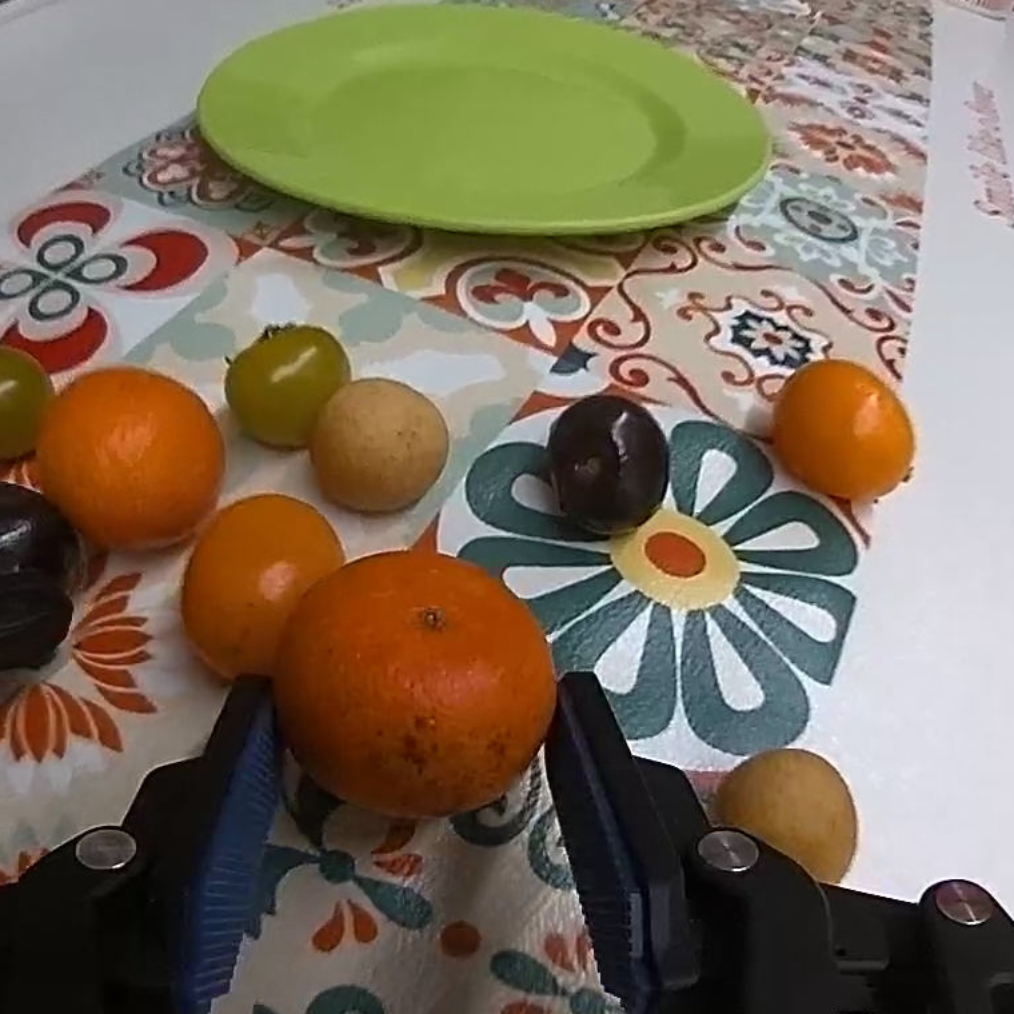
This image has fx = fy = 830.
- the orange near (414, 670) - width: 39 millimeters
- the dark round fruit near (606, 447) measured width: 24 millimeters
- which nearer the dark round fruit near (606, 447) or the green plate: the dark round fruit
